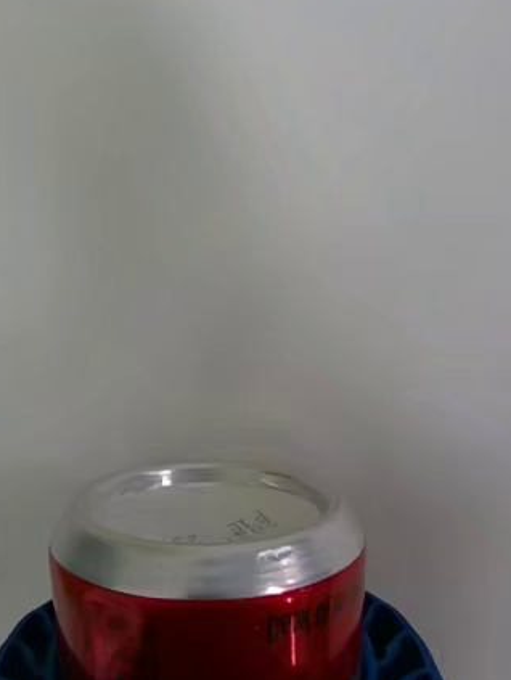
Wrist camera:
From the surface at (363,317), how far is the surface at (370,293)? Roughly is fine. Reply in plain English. Approximately 5 millimetres.
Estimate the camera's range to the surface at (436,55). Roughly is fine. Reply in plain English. About 140 millimetres from the camera.
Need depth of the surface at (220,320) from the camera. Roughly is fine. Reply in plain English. Roughly 142 millimetres from the viewpoint.
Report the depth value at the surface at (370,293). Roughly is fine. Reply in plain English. The surface at (370,293) sits about 140 millimetres away.
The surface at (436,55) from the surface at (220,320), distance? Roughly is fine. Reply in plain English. I'd say 72 millimetres.
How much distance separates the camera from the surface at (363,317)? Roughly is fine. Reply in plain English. About 140 millimetres.
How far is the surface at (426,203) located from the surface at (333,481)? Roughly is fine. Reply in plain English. My estimate is 63 millimetres.
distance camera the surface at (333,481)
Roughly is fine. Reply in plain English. 139 millimetres.
